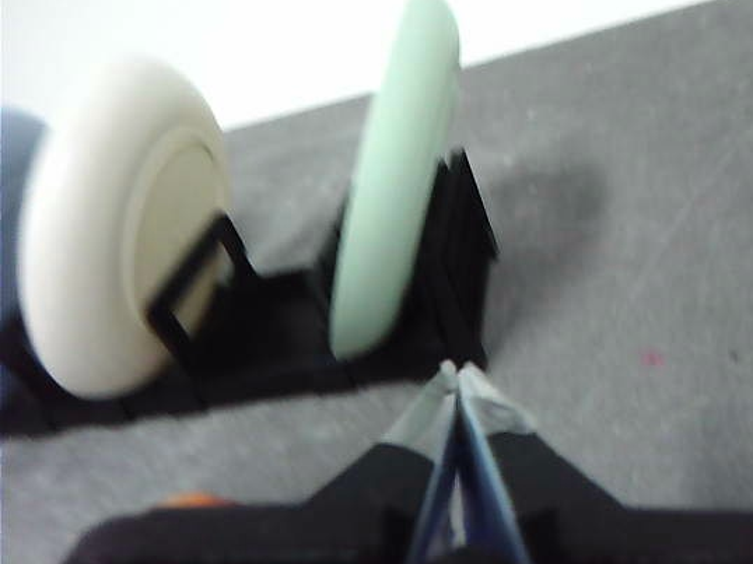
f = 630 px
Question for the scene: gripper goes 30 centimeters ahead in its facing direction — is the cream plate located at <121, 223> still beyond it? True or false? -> False.
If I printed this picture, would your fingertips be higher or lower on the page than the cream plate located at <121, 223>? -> Lower.
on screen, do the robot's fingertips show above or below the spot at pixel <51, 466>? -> Above.
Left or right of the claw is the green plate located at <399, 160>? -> Left.
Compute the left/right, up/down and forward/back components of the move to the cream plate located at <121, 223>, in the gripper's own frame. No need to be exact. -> Left 17 centimeters; down 2 centimeters; forward 18 centimeters.
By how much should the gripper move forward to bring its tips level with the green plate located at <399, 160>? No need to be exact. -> Approx. 14 centimeters.
